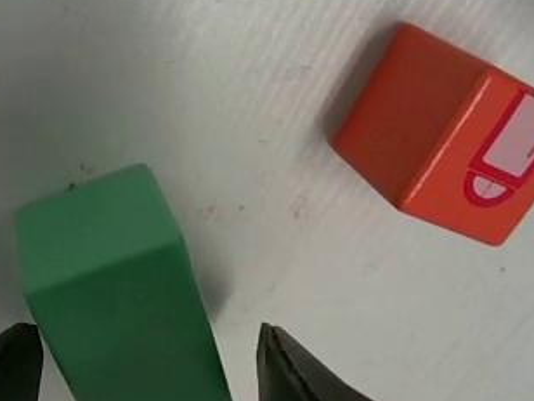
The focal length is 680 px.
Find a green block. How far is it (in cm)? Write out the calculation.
Pixel: (111, 289)
Edge pixels: (52, 353), (200, 299)
Apparent size = sqrt((200 - 52)**2 + (353 - 299)**2) = 158 px
Physical size ~ 2.8 cm
Depth = focal length * physical size / apparent size = 680 * 2.8 / 158 = 12.1 cm
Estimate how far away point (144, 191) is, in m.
0.13
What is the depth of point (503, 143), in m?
0.12
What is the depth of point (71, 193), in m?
0.13
